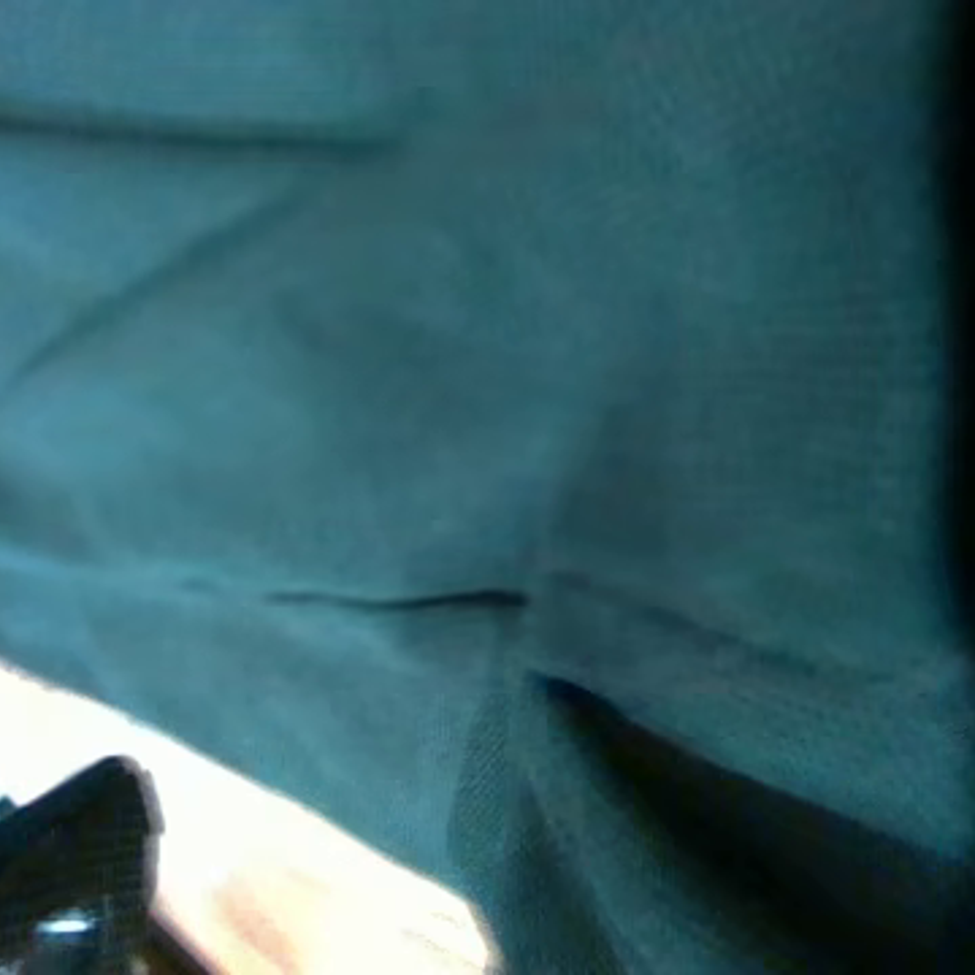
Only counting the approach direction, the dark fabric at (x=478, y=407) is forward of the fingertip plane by 0.027 metres.
